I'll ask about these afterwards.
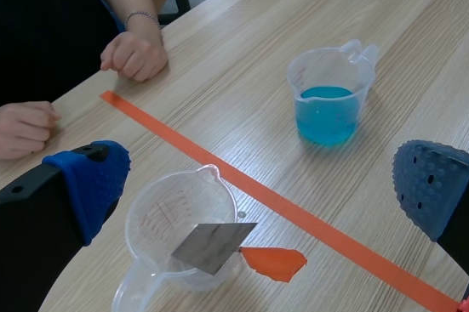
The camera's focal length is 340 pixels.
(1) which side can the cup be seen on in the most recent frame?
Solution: right
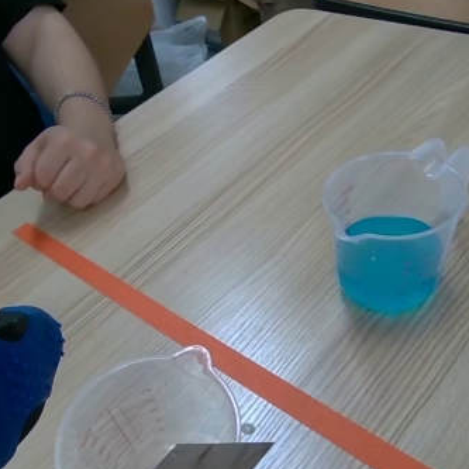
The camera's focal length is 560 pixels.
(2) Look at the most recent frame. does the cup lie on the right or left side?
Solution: right
